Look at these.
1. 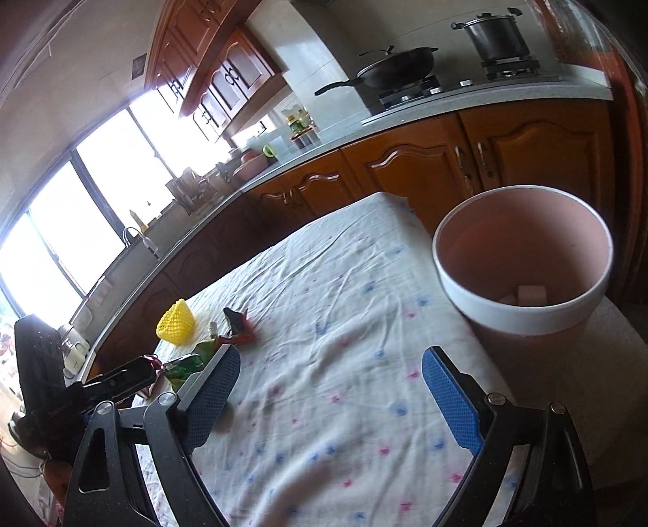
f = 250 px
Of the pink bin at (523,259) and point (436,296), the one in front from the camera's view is point (436,296).
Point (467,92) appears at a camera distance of 17 inches.
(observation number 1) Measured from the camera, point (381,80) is 27 inches away.
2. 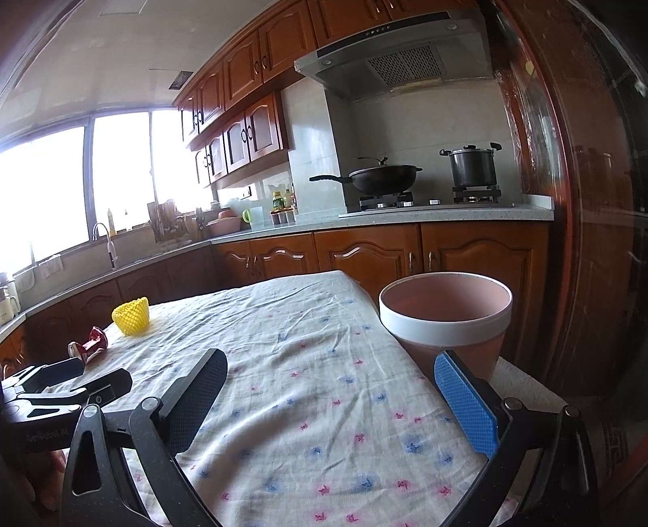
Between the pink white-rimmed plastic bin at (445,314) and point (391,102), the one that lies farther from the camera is point (391,102).
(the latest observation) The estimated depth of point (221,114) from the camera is 53 inches.
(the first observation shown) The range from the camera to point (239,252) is 60 inches.
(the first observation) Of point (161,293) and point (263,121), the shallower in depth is point (161,293).
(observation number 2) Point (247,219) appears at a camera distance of 70 inches.
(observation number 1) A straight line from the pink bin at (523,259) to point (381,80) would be 32 inches long.
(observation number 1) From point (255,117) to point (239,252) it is 44 inches.
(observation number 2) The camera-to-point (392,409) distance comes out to 7 inches.
